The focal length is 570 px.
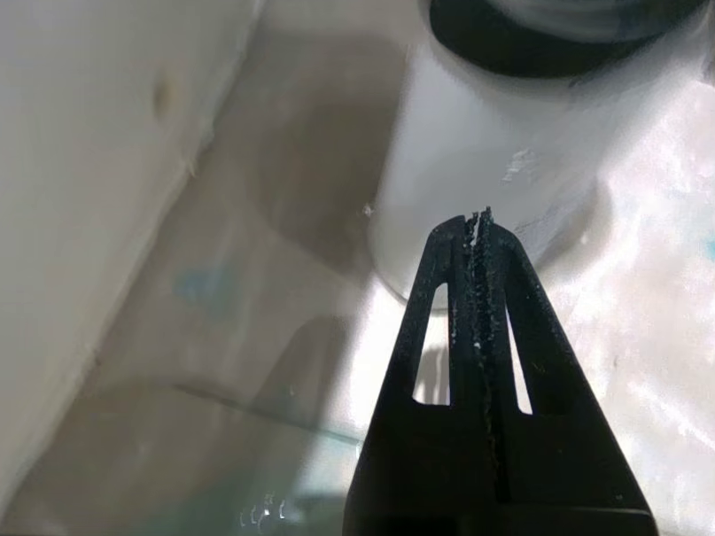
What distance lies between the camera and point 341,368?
22.4 centimetres

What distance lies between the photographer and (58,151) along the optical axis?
190 millimetres

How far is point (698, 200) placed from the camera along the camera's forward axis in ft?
0.88

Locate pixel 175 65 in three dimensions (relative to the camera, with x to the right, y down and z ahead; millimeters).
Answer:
(-72, -82, 236)

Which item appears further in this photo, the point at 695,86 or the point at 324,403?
the point at 695,86

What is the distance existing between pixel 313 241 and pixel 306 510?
105 mm

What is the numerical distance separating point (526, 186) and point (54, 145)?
14.6cm

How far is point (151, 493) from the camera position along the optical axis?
0.20m

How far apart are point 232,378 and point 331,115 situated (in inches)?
5.07

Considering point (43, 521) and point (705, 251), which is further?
point (705, 251)

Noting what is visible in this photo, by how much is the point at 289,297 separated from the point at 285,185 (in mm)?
52

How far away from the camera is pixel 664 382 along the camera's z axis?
0.23 m

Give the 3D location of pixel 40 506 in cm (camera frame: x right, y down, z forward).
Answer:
(-10.4, 7.9, 19.8)

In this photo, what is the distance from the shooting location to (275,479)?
206mm

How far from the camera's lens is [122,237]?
22.9 cm

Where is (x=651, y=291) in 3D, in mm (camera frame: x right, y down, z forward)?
(134, 11, 246)

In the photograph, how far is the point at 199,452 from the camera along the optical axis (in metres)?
0.21

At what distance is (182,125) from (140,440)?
127 mm

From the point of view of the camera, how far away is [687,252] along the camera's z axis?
25.5cm

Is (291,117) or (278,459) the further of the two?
(291,117)

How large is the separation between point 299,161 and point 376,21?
95 millimetres
